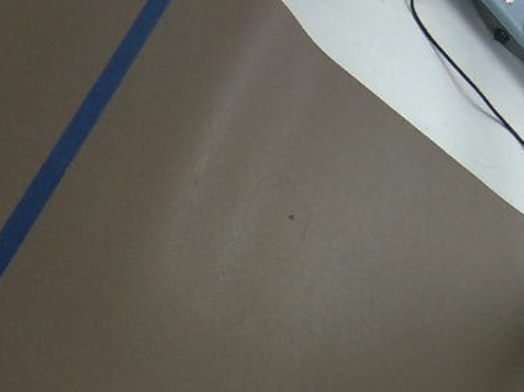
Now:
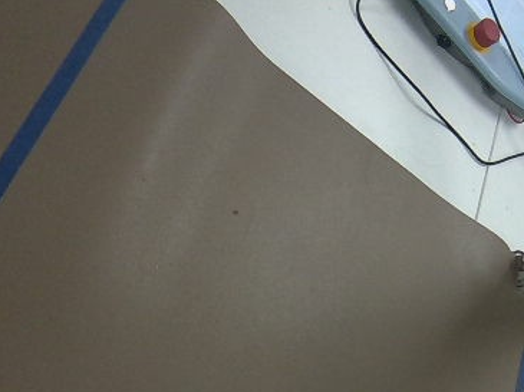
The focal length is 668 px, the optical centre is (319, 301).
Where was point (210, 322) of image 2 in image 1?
[264, 335]
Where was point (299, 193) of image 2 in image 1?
[357, 196]
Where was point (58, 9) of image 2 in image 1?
[108, 0]
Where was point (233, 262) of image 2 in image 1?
[289, 270]
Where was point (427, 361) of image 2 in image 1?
[491, 377]
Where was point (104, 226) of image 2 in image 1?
[154, 232]
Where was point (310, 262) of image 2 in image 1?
[369, 270]
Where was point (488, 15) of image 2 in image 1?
out of view
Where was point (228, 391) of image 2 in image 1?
out of view
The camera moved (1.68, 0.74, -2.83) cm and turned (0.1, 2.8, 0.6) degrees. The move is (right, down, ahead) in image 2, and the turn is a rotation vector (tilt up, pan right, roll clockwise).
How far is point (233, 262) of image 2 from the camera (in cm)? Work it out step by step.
In image 1: (289, 270)
Lens distortion: small
Corrected for the turn = (289, 270) rotated by (-0.1, -2.8, -0.6) degrees = (256, 272)
Disparity in x = 256 - 233 = 23 px
Pixels from centre = 256 - 319 = -63 px
Depth = (focal length * move right - pixels from centre * move ahead) / disparity = (668 * 1.68 - (-63) * (-2.83)) / 23 = (1122.24 - 178.29) / 23 = 943.95 / 23 = 41.0 cm
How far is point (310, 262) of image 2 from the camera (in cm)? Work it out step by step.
In image 1: (369, 270)
Lens distortion: small
Corrected for the turn = (369, 270) rotated by (-0.1, -2.8, -0.6) degrees = (336, 271)
Disparity in x = 336 - 310 = 26 px
Pixels from centre = 336 - 319 = 17 px
Depth = (focal length * move right - pixels from centre * move ahead) / disparity = (668 * 1.68 - 17 * (-2.83)) / 26 = (1122.24 - (-48.11)) / 26 = 1170.35 / 26 = 45.0 cm
